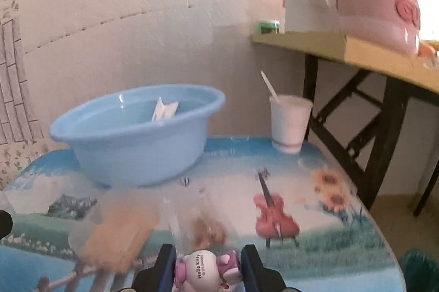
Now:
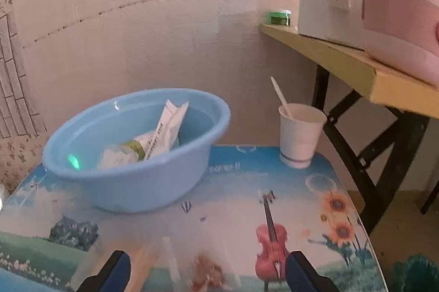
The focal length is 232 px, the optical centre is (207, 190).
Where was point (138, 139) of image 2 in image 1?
hidden
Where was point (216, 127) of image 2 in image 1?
[212, 104]
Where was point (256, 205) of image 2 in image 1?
[252, 180]
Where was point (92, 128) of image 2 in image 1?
[95, 117]
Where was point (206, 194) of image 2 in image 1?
[204, 172]
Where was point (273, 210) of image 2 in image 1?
[269, 184]
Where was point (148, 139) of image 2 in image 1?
hidden
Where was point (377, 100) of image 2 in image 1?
[350, 59]
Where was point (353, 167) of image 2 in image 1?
[342, 159]
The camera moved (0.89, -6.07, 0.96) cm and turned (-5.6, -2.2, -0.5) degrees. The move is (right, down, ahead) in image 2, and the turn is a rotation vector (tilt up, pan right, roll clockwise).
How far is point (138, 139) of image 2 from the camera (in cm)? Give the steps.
Same point in image 1: hidden, so can't triangulate
Depth ≈ 33.1 cm
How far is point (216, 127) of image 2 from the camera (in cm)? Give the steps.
Same point in image 1: (212, 104)
Lens distortion: too large to triangulate
Depth ≈ 23.8 cm
